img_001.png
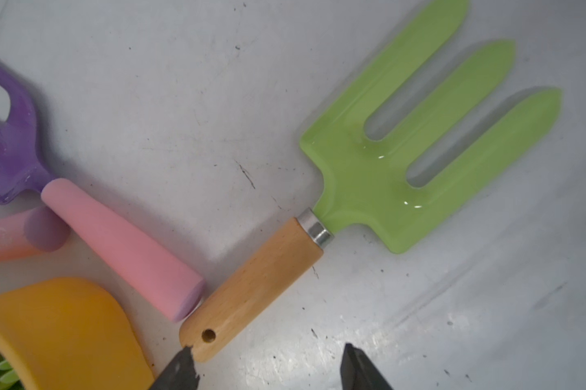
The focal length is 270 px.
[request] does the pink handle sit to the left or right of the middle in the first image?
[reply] Left.
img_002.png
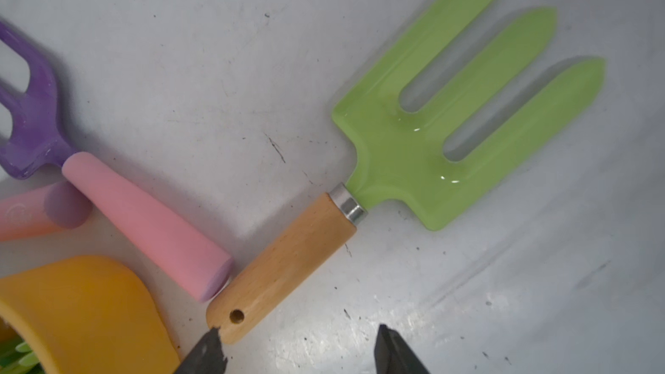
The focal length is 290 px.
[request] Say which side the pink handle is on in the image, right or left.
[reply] Left.
